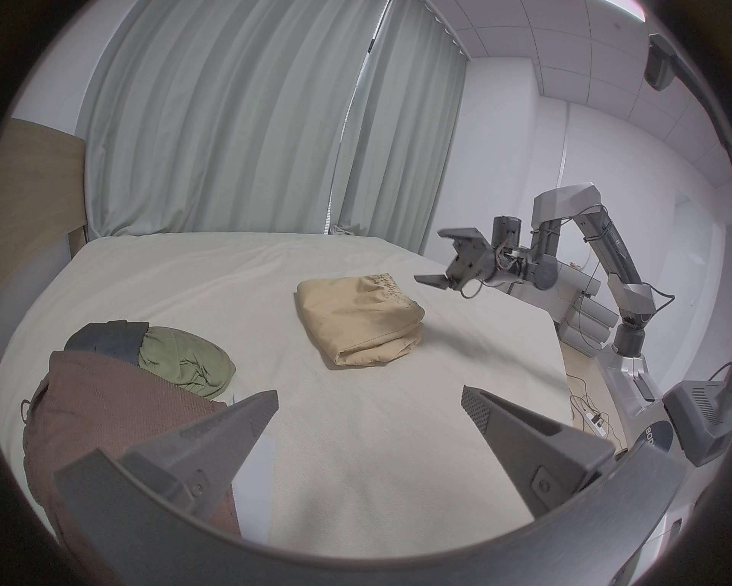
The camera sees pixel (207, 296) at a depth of 35.6 centimetres.
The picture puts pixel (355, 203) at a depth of 141.5 centimetres.
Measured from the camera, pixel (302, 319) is 38.2 centimetres away.
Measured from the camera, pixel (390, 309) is 42.5 centimetres away.
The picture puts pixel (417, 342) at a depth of 38.7 centimetres.
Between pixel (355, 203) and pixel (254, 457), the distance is 152.6 centimetres.
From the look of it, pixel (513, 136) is 141.6 centimetres from the camera.
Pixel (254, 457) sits 13.4 centimetres from the camera.
